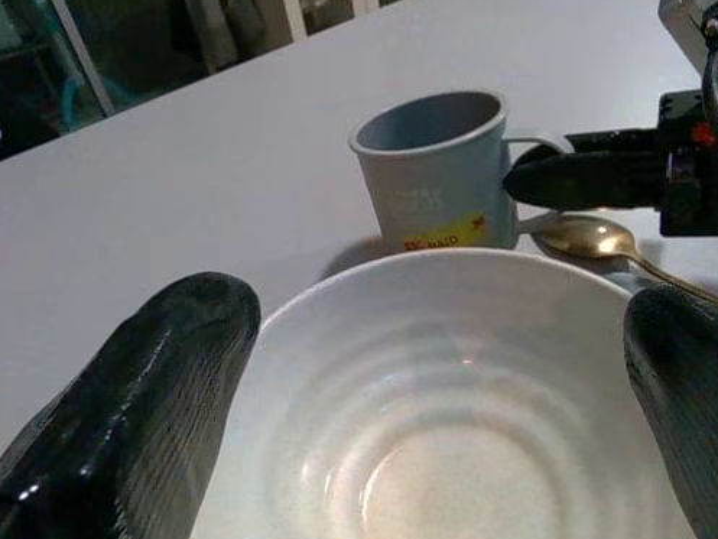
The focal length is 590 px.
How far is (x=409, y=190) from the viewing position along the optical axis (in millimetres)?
276

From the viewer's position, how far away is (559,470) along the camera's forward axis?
0.650 ft

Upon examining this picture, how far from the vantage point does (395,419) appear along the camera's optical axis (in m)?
0.218

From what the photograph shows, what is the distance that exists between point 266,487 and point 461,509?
6.6 centimetres

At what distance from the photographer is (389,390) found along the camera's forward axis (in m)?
0.221

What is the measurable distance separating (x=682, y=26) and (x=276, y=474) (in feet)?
0.702

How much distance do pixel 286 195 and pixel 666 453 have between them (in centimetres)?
34.4

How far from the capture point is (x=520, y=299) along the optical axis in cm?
21.3

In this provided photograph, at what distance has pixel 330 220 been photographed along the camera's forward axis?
373mm

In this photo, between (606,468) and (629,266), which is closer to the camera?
(606,468)

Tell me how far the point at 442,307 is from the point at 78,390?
6.66 inches

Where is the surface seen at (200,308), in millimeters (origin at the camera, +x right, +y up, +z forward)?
(-22, -5, 83)

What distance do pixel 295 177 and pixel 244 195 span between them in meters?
0.039

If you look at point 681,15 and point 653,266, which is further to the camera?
point 653,266

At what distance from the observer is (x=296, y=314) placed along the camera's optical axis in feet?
0.699

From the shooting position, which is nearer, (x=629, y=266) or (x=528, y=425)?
(x=528, y=425)

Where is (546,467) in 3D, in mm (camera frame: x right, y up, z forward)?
(65, -69, 200)

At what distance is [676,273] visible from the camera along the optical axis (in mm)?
280

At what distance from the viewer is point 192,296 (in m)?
0.085

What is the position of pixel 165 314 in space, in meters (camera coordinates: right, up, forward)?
(-0.026, -0.006, 0.079)

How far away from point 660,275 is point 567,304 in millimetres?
106
